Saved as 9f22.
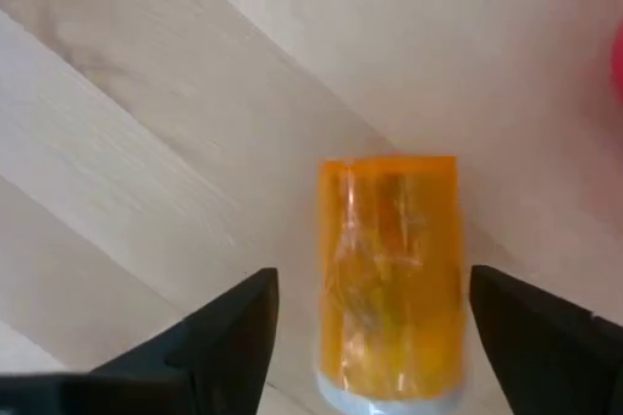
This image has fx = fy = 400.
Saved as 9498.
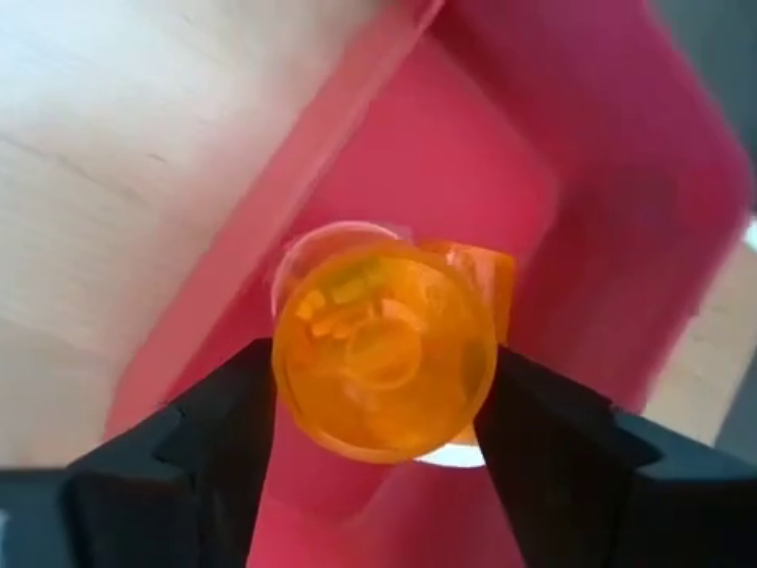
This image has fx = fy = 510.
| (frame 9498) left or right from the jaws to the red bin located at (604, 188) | right |
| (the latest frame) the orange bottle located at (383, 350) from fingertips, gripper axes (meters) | right 0.00 / up 0.02 / back 0.02 |
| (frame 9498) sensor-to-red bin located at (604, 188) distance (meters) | 0.20 |
